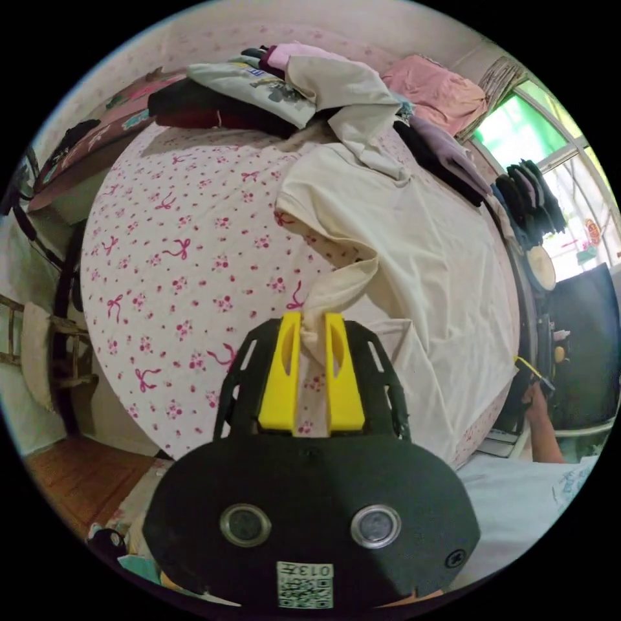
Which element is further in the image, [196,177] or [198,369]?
[196,177]

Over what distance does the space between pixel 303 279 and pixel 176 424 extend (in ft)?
0.64

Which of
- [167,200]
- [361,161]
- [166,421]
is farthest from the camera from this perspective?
[361,161]

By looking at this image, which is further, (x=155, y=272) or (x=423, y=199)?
(x=423, y=199)

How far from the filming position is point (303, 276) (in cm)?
18.7

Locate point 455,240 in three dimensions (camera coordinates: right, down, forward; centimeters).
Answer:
(31.4, -16.0, 30.6)

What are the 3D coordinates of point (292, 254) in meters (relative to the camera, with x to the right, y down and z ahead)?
(-0.022, -0.064, 0.188)

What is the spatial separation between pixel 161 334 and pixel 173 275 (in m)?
0.06

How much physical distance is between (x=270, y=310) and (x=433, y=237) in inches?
12.04

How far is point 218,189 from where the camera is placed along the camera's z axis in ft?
0.58

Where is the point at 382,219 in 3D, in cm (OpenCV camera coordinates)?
(10.7, -14.4, 24.4)

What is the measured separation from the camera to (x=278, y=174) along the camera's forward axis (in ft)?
0.67

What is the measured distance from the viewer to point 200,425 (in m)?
0.13

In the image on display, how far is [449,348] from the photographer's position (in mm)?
240

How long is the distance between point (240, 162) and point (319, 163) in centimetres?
11.7

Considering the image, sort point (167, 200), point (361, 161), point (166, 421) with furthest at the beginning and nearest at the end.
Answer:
point (361, 161), point (167, 200), point (166, 421)

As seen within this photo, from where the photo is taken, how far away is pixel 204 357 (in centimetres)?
14.5

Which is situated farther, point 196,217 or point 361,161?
point 361,161

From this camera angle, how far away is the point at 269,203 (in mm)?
193

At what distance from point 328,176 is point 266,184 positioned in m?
0.09

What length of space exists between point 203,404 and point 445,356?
322mm

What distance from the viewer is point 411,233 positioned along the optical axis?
252 millimetres

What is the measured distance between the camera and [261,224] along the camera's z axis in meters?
0.18
